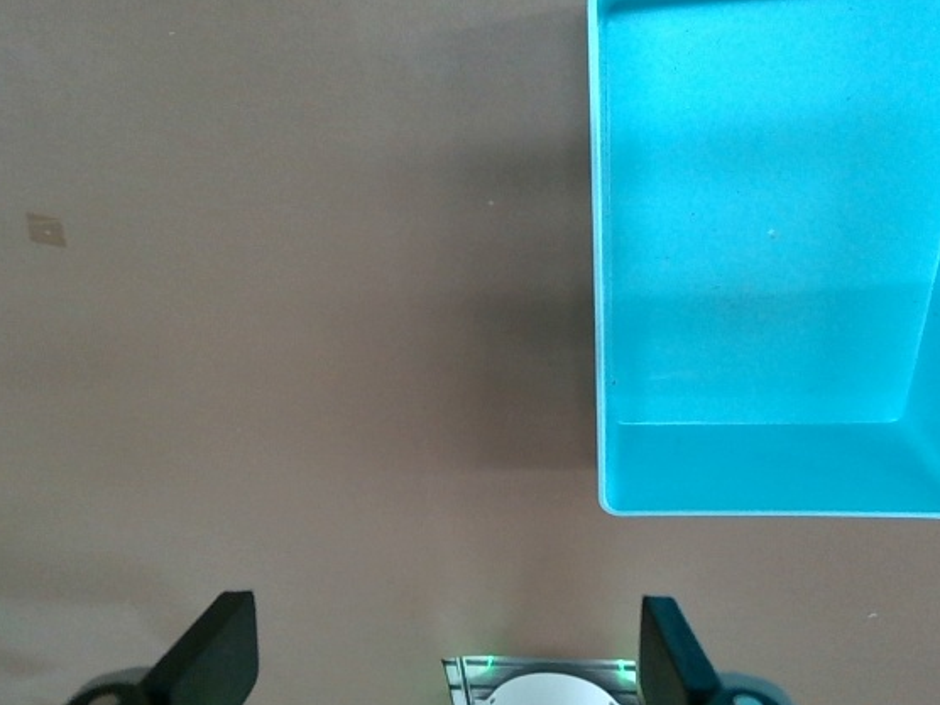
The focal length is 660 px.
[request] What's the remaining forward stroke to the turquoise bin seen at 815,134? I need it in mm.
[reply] ~266 millimeters
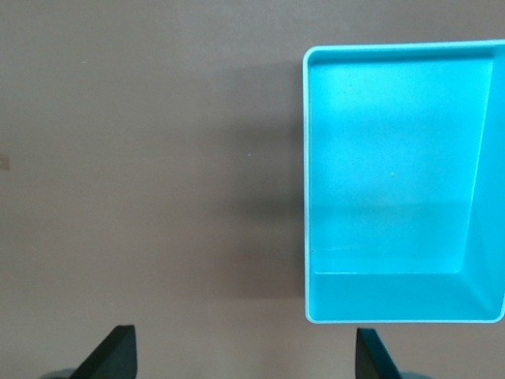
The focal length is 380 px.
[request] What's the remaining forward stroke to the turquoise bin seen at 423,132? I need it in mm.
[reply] ~325 millimeters
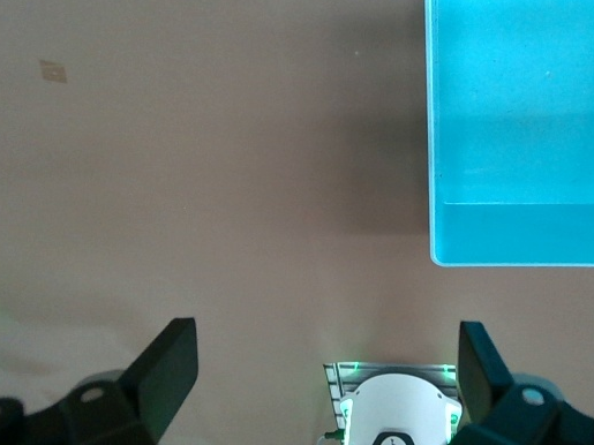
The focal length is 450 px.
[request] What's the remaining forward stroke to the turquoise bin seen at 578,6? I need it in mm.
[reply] ~266 millimeters
